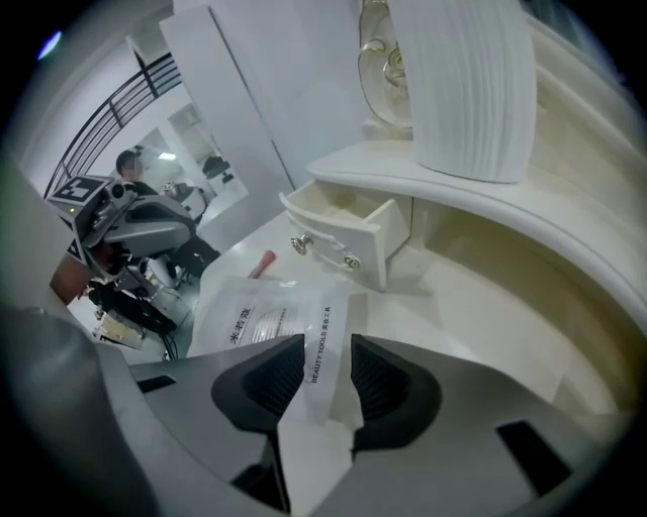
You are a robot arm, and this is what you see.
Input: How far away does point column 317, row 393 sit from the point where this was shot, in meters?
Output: 0.097
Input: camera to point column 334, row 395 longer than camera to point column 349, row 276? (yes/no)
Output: no
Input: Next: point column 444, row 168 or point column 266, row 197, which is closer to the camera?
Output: point column 444, row 168
